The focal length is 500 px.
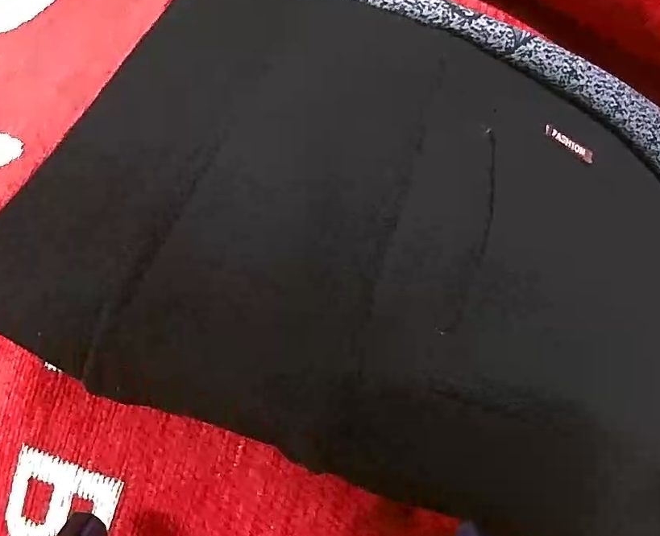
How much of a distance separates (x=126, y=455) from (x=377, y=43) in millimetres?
186

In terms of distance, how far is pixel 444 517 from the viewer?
141 millimetres

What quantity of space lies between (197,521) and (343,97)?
15.5cm

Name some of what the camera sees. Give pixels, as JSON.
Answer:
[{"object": "blue-grey patterned waistband", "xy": [599, 97]}]

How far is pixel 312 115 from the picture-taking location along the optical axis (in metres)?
0.174

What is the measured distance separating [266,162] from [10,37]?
161 mm

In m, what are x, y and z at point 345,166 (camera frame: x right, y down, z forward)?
(0.006, -0.035, 0.168)

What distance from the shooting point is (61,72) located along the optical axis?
0.620ft

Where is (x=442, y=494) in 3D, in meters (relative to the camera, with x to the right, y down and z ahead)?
(0.035, 0.066, 0.135)

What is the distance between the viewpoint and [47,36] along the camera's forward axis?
0.194 meters

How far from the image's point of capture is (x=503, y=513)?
13.5cm

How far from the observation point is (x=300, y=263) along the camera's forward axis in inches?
5.92

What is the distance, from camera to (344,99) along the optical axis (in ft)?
0.592

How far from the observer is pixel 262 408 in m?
0.135
